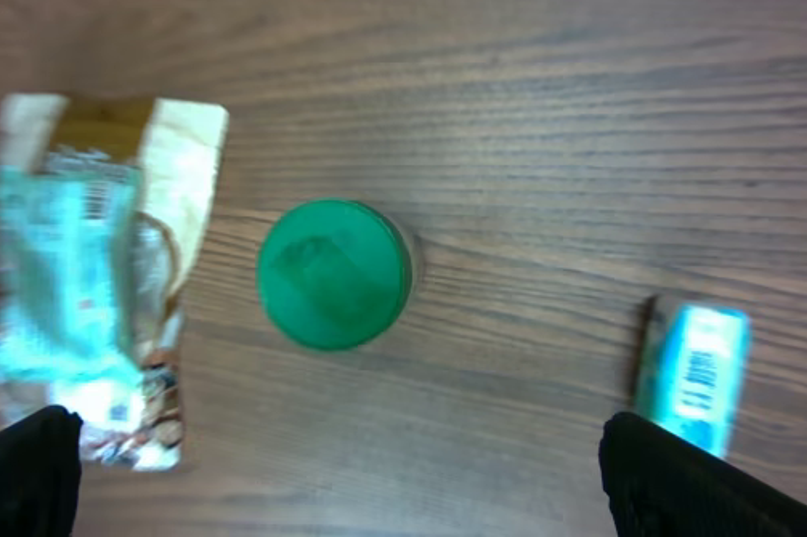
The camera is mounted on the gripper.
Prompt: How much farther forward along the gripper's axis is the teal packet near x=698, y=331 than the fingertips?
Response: 11.3 centimeters.

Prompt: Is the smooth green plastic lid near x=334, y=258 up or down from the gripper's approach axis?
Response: Down.

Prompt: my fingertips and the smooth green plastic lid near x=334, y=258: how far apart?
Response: 13.0 centimeters.

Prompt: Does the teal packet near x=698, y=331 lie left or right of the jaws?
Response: Right.

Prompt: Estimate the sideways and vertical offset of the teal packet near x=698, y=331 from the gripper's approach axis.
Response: Right: 14.6 centimeters, then down: 5.3 centimeters.

